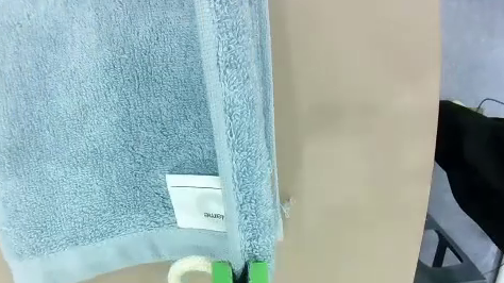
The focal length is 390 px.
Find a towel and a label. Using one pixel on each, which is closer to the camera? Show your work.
Towel: at (95, 92), depth ≈ 17.5 cm
Label: at (194, 201), depth ≈ 19.5 cm
Comparison: 17.5 < 19.5
Closer to the camera: towel
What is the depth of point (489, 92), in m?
1.136
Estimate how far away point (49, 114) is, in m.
0.175
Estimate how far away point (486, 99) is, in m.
1.144
